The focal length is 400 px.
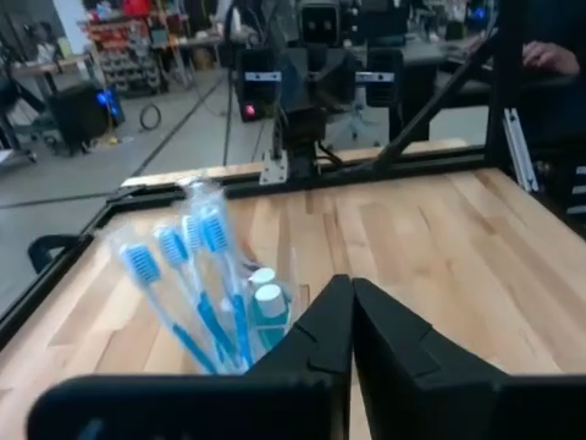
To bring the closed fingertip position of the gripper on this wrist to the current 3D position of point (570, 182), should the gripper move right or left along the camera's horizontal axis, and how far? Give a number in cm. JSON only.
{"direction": "right", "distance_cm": 52.0}

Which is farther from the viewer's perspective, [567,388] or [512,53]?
[512,53]

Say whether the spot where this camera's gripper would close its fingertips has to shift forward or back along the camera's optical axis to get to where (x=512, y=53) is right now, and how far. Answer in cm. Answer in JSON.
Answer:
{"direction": "forward", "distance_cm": 50.6}

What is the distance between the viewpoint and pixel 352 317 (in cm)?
8.2

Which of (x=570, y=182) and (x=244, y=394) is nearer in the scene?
(x=244, y=394)

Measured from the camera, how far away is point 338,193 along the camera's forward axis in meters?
0.731

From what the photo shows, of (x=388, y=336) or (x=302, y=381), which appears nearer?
(x=302, y=381)

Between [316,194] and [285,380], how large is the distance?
0.708 metres

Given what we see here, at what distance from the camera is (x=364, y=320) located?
0.275 feet

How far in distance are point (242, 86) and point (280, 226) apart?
248mm

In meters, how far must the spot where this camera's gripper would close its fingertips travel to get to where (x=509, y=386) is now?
0.075

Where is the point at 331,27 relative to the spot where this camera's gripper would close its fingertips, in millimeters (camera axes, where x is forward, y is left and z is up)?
(374, -31, 255)

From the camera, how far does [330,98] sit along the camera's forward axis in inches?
18.17

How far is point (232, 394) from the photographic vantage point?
3.5 centimetres

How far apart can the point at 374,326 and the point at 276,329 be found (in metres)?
0.284

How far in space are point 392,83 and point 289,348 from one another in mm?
465

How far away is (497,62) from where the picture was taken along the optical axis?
62.8cm

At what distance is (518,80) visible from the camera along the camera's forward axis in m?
0.633

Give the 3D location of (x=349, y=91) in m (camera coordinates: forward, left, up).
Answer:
(0.464, -0.068, 0.151)

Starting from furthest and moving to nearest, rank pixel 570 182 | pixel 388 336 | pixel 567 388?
pixel 570 182, pixel 388 336, pixel 567 388

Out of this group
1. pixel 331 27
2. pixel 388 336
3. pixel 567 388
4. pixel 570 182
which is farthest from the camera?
pixel 570 182

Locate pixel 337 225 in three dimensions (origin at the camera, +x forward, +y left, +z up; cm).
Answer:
(62.9, -7.2, -0.9)

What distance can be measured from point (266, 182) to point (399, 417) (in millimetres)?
680

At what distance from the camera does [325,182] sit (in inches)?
29.20

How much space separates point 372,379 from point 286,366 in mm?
28

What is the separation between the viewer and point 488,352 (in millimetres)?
369

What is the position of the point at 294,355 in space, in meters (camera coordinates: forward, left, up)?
(0.064, 0.000, -0.022)
